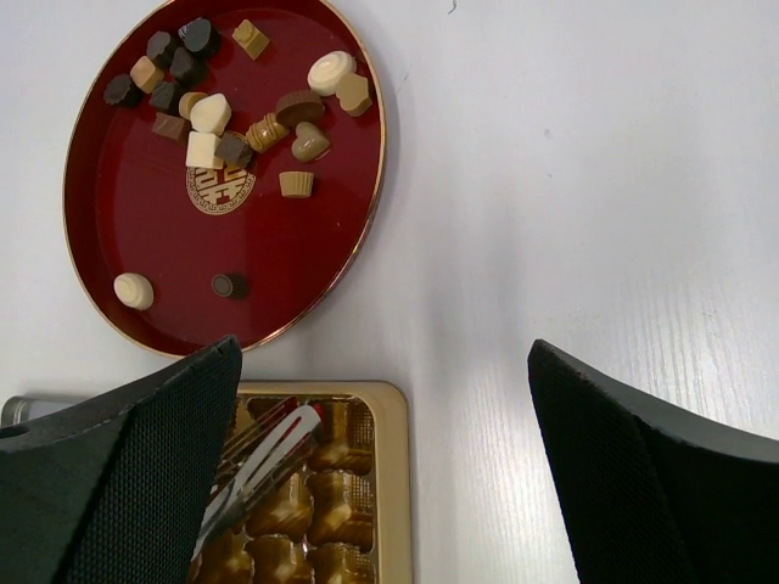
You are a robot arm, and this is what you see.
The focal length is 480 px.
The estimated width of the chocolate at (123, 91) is 3.1 centimeters.
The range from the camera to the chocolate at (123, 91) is 41.1 centimeters.
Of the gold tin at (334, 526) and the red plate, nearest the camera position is the gold tin.
